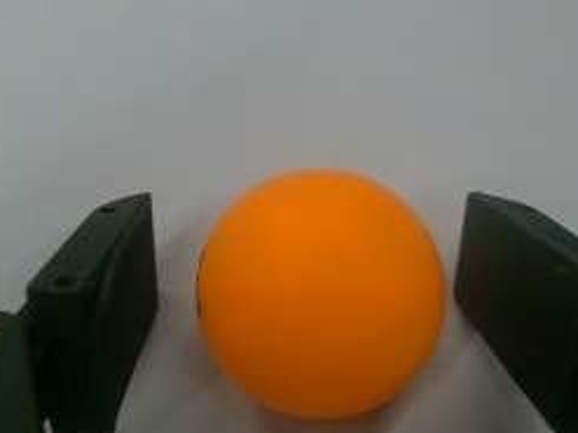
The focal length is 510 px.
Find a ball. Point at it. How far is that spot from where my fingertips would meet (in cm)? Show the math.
Where the fingertips would meet: pixel (301, 253), depth: about 11.2 cm
Ball: pixel (321, 291), depth: about 7.0 cm
Forward = object depth - fingertip depth = 7.0 - 11.2 = -4.2 cm
Right of the fingertips: about -0.1 cm
Down from the fingertips: about 0.3 cm
Distance = sqrt(forward^2 + right^2 + down^2) = sqrt((-4.2)^2 + (-0.1)^2 + 0.3^2) = 4.2 cm
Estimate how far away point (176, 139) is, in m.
0.12
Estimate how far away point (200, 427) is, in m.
0.09
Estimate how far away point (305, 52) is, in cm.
13.8
